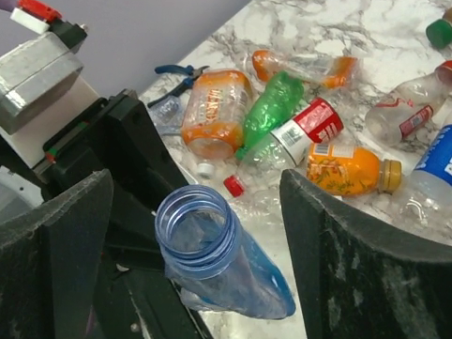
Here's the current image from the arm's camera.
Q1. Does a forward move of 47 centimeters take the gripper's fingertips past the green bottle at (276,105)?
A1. Yep

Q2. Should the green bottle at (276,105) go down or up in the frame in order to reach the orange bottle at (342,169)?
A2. down

